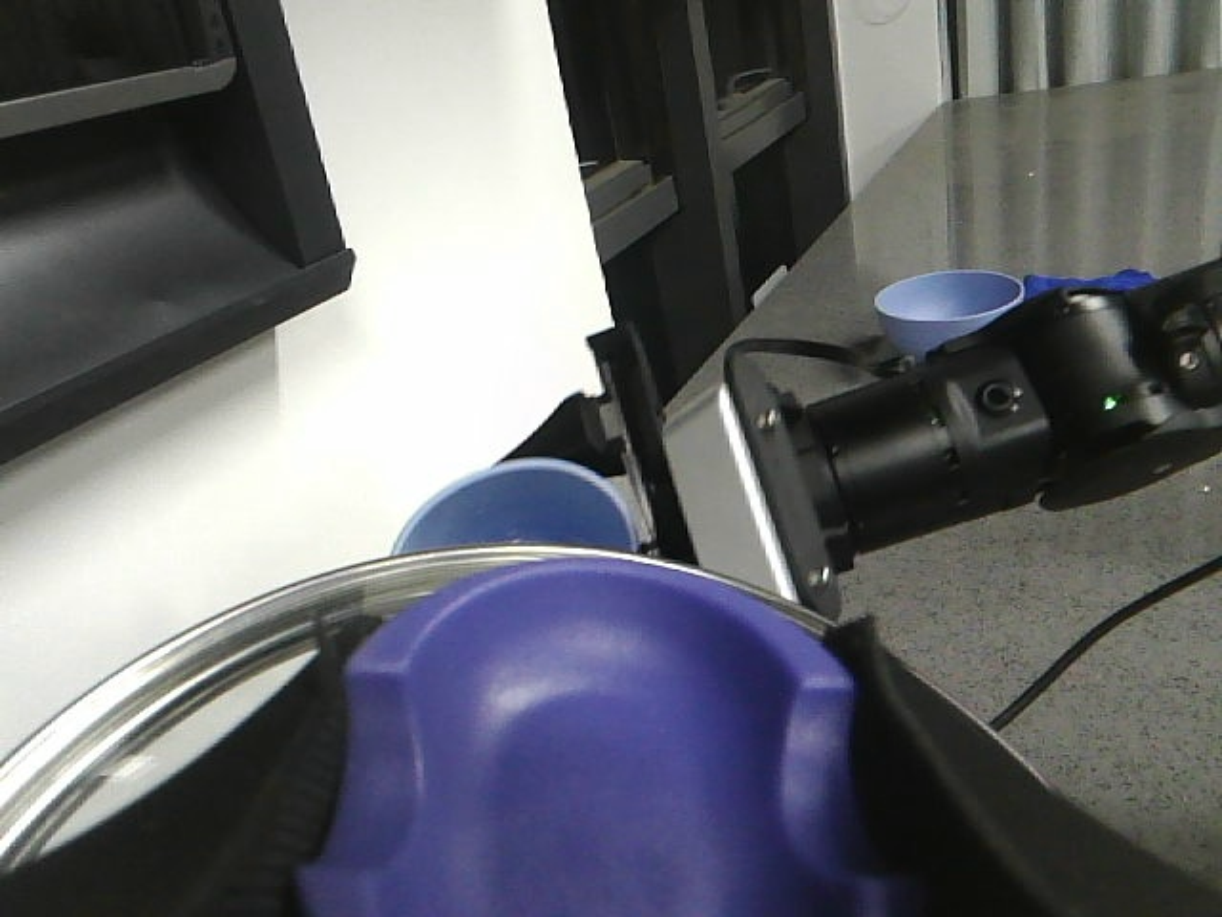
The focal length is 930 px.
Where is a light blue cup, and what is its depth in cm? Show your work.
Pixel: (927, 310)
Opposite edges: (884, 331), (1000, 273)
Apparent span = √((1000 - 884)² + (331 - 273)²) = 130 px
Real span ≈ 13.8 cm
Distance = focal length × real span / apparent span = 930 × 13.8 / 130 = 98.7 cm
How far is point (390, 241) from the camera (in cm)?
65.0
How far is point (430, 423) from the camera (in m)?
0.69
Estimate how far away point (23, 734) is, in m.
0.45
